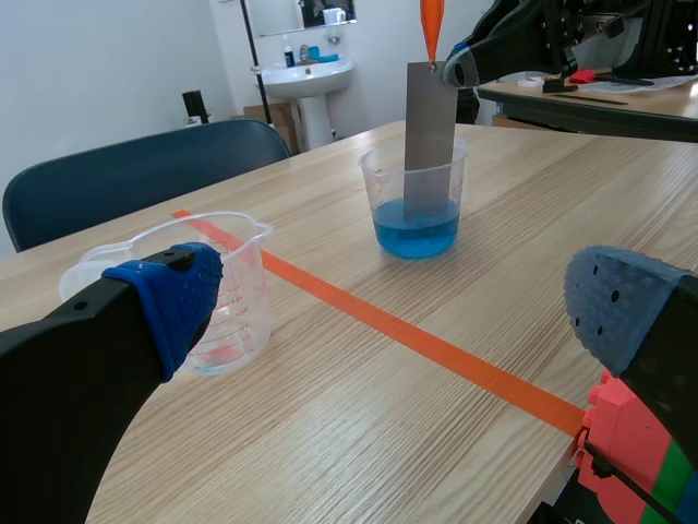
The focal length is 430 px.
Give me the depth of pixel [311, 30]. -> 86.7 inches
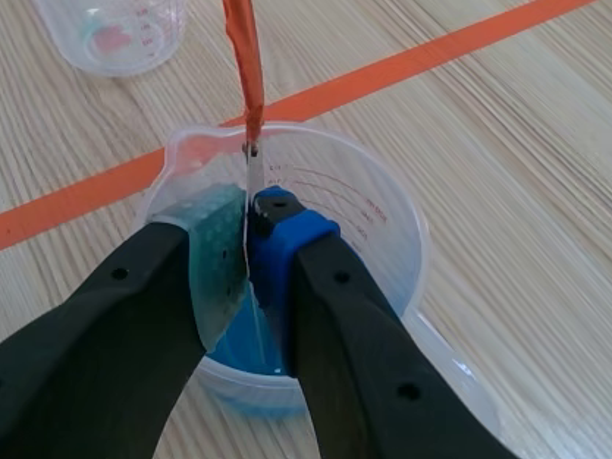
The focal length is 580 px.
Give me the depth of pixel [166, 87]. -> 13.0 inches
